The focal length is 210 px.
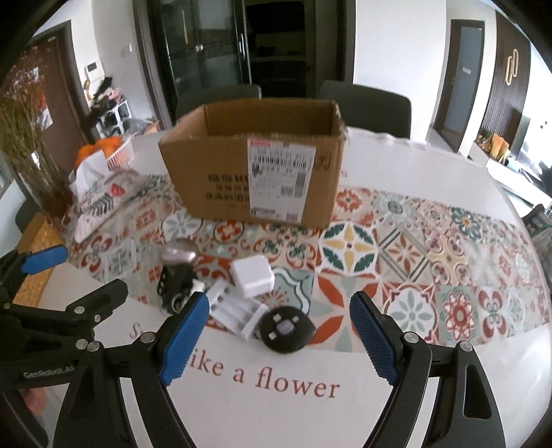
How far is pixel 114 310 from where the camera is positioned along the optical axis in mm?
242

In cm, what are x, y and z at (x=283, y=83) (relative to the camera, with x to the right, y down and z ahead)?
(7.2, -230.7, 258.2)

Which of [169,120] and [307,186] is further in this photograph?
[169,120]

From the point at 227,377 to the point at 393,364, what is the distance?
20.1 centimetres

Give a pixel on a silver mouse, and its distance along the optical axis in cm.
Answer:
(179, 254), 27.1 cm

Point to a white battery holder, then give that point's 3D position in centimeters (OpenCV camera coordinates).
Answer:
(238,312), at (-4.8, 8.9, 24.0)

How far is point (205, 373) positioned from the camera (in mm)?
198

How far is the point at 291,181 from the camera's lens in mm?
252

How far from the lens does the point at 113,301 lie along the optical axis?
102 millimetres

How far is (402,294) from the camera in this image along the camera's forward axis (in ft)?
0.80

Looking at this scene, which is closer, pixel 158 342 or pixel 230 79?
pixel 158 342

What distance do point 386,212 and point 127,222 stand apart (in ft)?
1.65

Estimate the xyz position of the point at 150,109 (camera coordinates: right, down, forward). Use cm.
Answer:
(-112.0, -112.4, 135.9)

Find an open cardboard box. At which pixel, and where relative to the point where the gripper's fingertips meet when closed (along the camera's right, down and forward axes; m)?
(255, 172), offset (-0.030, -0.116, 0.120)

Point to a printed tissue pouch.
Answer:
(96,192)

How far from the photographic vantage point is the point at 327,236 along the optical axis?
31.2cm

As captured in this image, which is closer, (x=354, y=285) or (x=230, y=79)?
(x=354, y=285)

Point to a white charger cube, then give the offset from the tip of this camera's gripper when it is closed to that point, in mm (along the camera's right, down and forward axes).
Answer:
[251, 277], offset (-32, 9, 107)

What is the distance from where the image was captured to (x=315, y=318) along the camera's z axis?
23.7 centimetres

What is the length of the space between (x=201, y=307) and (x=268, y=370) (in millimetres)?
148

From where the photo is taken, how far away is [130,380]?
0.18 metres

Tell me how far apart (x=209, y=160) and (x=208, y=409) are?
29.8 centimetres
